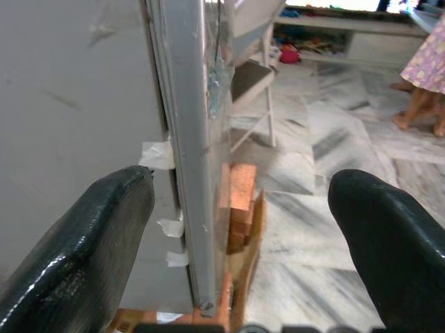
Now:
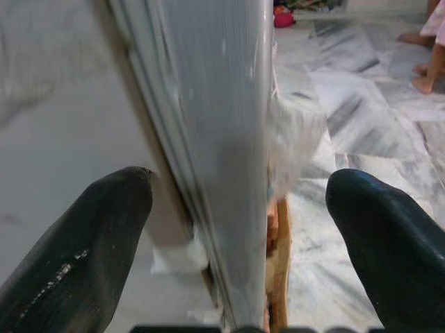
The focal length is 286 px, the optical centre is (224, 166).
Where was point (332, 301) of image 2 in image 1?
[290, 297]
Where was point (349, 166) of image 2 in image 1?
[325, 186]
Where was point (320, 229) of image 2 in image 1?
[290, 236]
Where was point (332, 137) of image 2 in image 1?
[316, 161]
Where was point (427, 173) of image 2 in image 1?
hidden
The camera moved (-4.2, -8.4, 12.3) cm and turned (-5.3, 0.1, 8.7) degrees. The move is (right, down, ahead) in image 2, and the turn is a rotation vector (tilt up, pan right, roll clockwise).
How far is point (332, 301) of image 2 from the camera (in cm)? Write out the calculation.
In image 1: (290, 297)
Lens distortion: small
Without the rotation = (290, 297) rotated by (5.3, -0.1, -8.7) degrees = (304, 255)
Shift in y = 255 - 301 = -46 px
Pixels from centre = 255 - 166 = 89 px
Depth = (focal length * move down - pixels from centre * move ahead) / shift = (286 * (-8.4) - 89 * 12.3) / (-46) = (-2402.4 - 1094.7) / (-46) = -3497.1 / (-46) = 76.0 cm
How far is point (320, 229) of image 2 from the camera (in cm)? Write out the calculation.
In image 1: (290, 236)
Lens distortion: small
Without the rotation = (290, 236) rotated by (5.3, -0.1, -8.7) degrees = (296, 198)
Shift in y = 198 - 229 = -31 px
Pixels from centre = 198 - 166 = 32 px
Depth = (focal length * move down - pixels from centre * move ahead) / shift = (286 * (-8.4) - 32 * 12.3) / (-31) = (-2402.4 - 393.6) / (-31) = -2796 / (-31) = 90.2 cm
